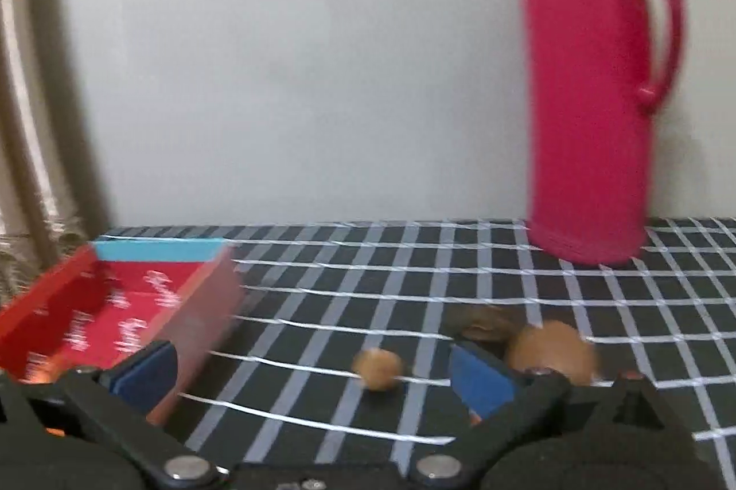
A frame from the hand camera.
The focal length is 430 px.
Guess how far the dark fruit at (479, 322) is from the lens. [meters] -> 0.257 meters.
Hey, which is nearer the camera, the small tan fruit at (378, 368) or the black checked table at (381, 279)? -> The small tan fruit.
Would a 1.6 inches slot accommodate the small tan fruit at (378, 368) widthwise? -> Yes.
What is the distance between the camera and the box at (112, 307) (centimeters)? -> 38.9 centimeters.
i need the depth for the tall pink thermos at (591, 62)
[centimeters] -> 26.8 centimeters.
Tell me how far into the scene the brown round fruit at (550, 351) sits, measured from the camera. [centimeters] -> 19.7 centimeters.
